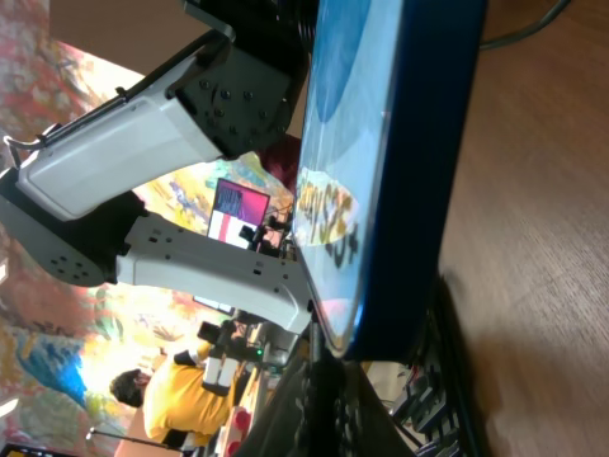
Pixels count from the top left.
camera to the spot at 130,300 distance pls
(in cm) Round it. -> It's roughly 358cm from the lens.
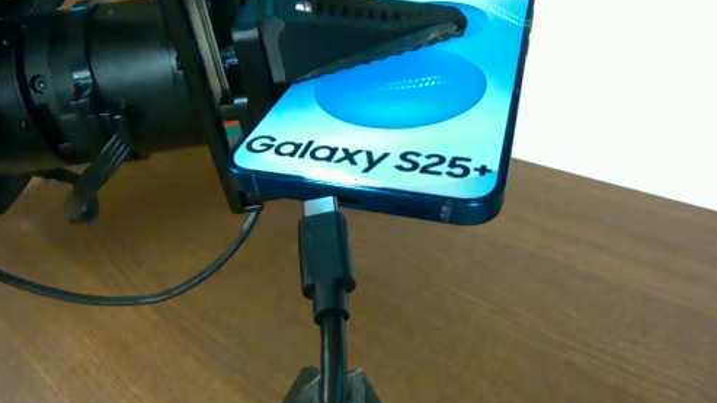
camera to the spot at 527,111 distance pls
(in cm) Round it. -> It's roughly 57cm from the lens.
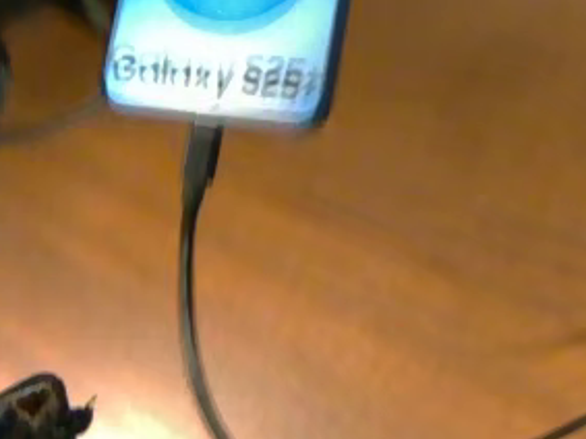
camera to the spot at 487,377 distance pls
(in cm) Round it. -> It's roughly 36cm from the lens.
